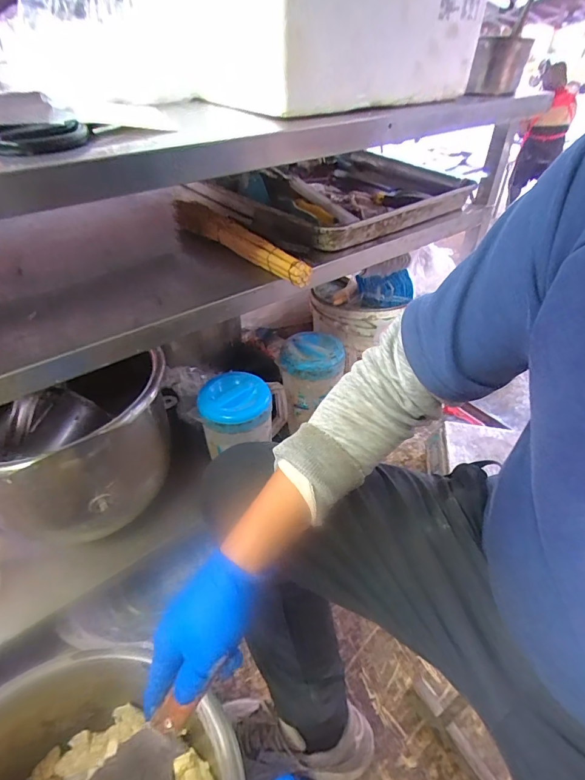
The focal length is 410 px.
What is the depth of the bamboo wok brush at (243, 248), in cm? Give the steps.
Edges: (174, 207), (311, 277)
Actual size across the view ≈ 23.9 cm
Apparent size = √((311 - 174)² + (277 - 207)²) = 154 px
Distance = focal length · actual size / apparent size = 410 · 23.9 / 154 = 63.6 cm
